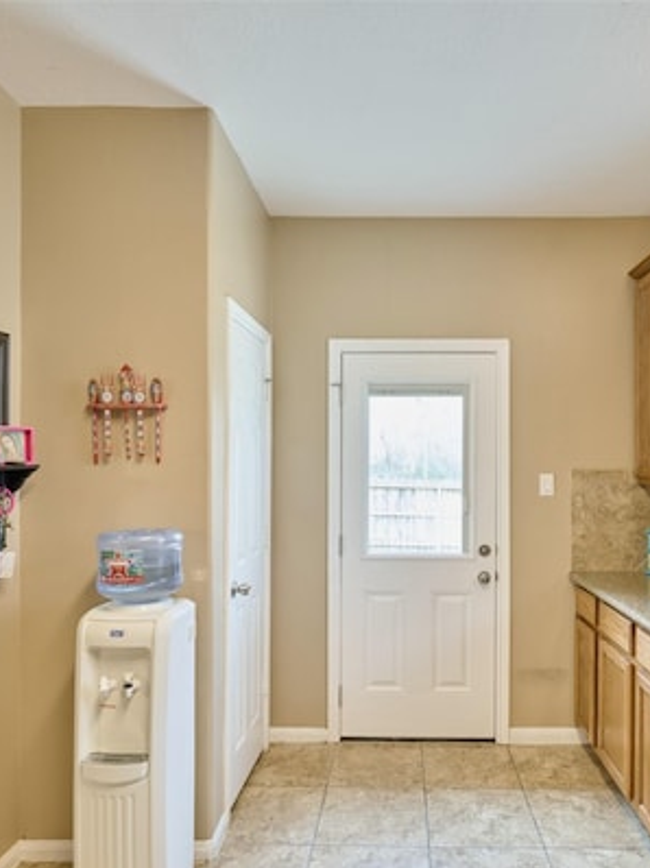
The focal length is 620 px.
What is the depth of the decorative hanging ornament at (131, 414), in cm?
223.0
